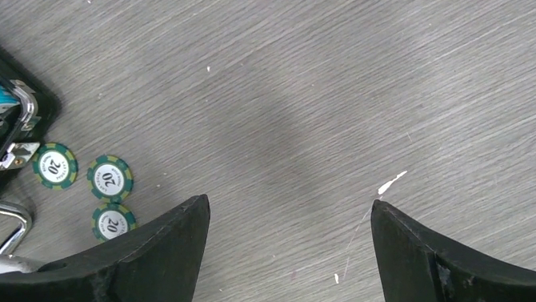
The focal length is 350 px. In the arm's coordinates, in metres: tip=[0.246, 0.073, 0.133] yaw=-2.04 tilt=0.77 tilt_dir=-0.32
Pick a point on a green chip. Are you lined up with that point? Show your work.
Green chip: pixel (56, 164)
Where the gripper would land, going straight down: (313, 172)
Error right in the image ≈ -0.216 m
Error up in the image ≈ 0.001 m
Image right, in the arm's axes = (cos(yaw), sin(yaw)) = (cos(-2.04), sin(-2.04)) = (-0.452, -0.892)
Image up, in the arm's axes = (-sin(yaw), cos(yaw)) = (0.892, -0.452)
Move = error right * image right + error up * image up = -0.216 * (-0.452, -0.892) + 0.001 * (0.892, -0.452) = (0.099, 0.192) m
New position = tip + move = (0.246, 0.073) + (0.099, 0.192) = (0.345, 0.265) m
Distance to move = sqrt(0.099^2 + 0.192^2) = 0.216 m
Lined up (within 0.02 m)? 0.216 >= 0.02, so no
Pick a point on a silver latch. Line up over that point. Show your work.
Silver latch: pixel (20, 151)
Where the gripper would land, going straight down: (313, 172)
Error right in the image ≈ -0.223 m
Error up in the image ≈ 0.014 m
Image right, in the arm's axes = (cos(yaw), sin(yaw)) = (cos(-2.04), sin(-2.04)) = (-0.452, -0.892)
Image up, in the arm's axes = (-sin(yaw), cos(yaw)) = (0.892, -0.452)
Move = error right * image right + error up * image up = -0.223 * (-0.452, -0.892) + 0.014 * (0.892, -0.452) = (0.113, 0.193) m
New position = tip + move = (0.246, 0.073) + (0.113, 0.193) = (0.359, 0.266) m
Distance to move = sqrt(0.113^2 + 0.193^2) = 0.224 m
Already lined up (within 0.02 m)? 0.224 >= 0.02, so no
